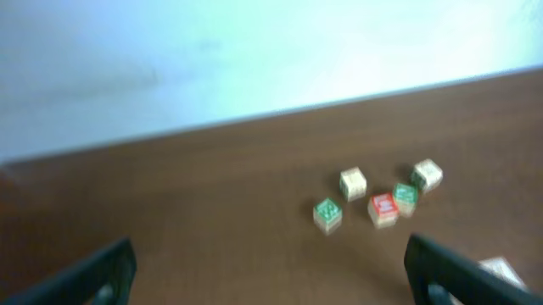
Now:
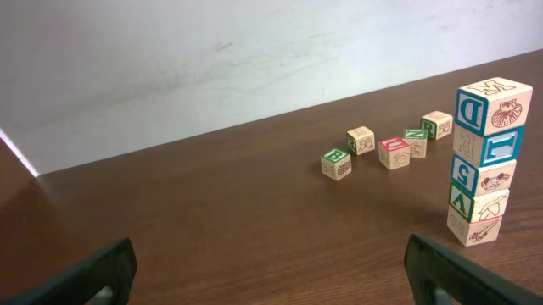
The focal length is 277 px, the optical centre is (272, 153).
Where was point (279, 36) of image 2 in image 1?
[277, 39]
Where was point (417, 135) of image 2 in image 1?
[407, 195]
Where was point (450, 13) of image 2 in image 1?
[467, 27]
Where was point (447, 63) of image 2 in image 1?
[448, 75]
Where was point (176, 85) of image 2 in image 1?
[155, 83]
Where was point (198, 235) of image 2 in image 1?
[196, 284]
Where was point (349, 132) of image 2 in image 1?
[343, 175]
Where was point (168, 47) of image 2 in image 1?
[143, 42]
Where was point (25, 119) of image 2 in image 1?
out of view
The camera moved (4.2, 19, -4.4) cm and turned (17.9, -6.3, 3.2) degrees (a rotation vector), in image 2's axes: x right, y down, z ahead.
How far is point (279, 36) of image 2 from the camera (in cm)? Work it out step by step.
Same point in image 1: (277, 39)
Lens distortion: small
With the camera's turn undone = (277, 39) rotated by (-17.9, 6.3, -3.2) degrees = (303, 130)
Parallax in y = 130 - 36 = 94 px
Pixels from centre = 130 - 153 = -23 px
Depth = (focal length * move down - pixels from centre * move ahead) / parallax = (277 * 19 - (-23) * (-4.4)) / 94 = (5263 - 101.2) / 94 = 5161.8 / 94 = 54.9 cm
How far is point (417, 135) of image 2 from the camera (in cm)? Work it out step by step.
Same point in image 1: (407, 195)
Lens distortion: small
With the camera's turn undone = (407, 195) rotated by (-17.9, 6.3, -3.2) degrees = (469, 287)
Parallax in y = 287 - 135 = 152 px
Pixels from centre = 287 - 153 = 134 px
Depth = (focal length * move down - pixels from centre * move ahead) / parallax = (277 * 19 - 134 * (-4.4)) / 152 = (5263 - (-589.6)) / 152 = 5852.6 / 152 = 38.5 cm
